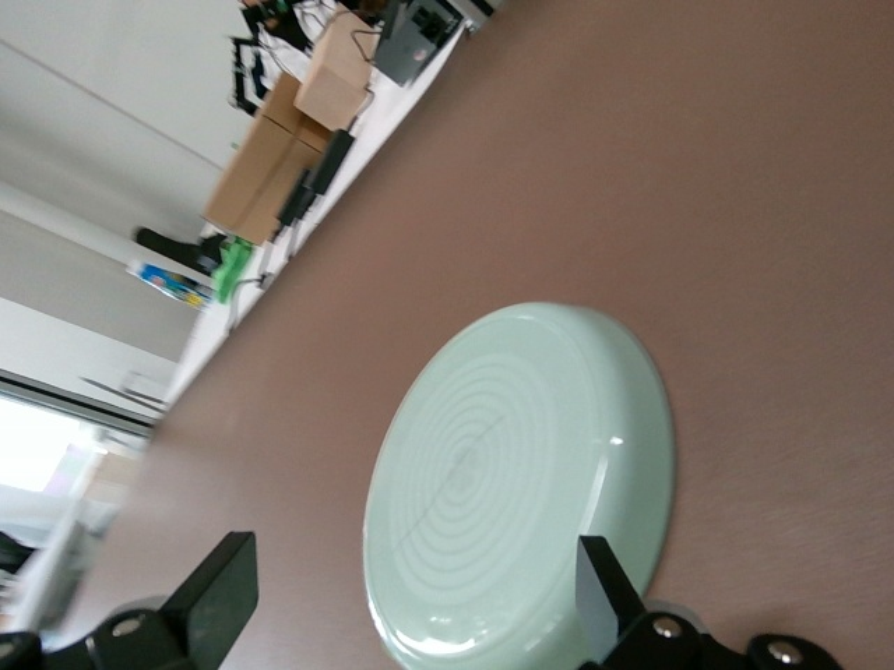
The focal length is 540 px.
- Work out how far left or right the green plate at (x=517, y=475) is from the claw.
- right by 36 mm
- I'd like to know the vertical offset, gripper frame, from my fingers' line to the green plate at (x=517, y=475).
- up by 6 mm
